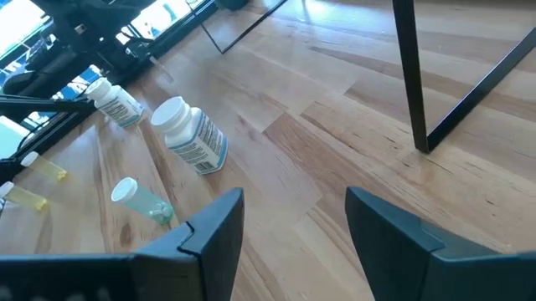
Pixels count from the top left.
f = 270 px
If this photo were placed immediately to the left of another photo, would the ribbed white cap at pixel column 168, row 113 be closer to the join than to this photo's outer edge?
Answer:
no
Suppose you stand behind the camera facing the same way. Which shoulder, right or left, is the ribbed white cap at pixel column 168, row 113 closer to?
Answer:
left
